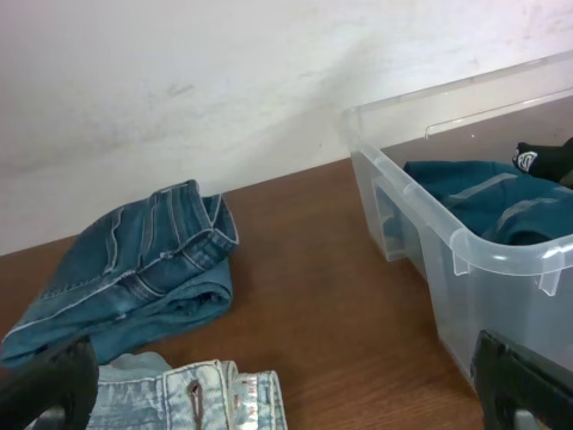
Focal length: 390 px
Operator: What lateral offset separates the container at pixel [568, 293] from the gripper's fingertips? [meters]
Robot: It comes to 0.13 metres to the right.
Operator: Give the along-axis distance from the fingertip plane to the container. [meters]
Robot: 0.08 metres.
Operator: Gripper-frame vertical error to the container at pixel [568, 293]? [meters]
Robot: Shift 0.04 metres down.
